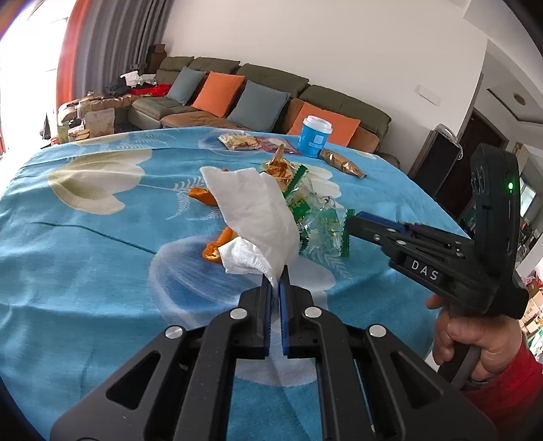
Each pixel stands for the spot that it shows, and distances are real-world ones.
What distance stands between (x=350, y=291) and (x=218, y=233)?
12.9cm

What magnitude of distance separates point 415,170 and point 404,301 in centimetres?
142.2

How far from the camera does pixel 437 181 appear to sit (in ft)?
3.73

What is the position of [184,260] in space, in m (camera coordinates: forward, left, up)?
(0.148, 0.069, -0.032)

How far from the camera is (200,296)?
0.13 m

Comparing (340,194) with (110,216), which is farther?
(340,194)

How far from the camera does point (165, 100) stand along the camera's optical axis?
5.397ft

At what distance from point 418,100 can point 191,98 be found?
81.01 inches

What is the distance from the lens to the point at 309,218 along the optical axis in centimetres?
18.8

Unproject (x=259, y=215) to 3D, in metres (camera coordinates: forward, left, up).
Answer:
(0.108, 0.007, 0.002)

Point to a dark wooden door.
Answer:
(461, 164)

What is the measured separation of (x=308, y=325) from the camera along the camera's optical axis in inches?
2.80

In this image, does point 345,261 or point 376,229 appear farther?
point 345,261

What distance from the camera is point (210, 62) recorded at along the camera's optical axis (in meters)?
1.73

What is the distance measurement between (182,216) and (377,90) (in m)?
1.77

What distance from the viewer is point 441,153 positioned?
3.360 ft

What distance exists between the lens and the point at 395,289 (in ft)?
0.61

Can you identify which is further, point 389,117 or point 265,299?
point 389,117

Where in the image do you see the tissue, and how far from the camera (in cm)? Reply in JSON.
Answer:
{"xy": [253, 210], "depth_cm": 10.8}
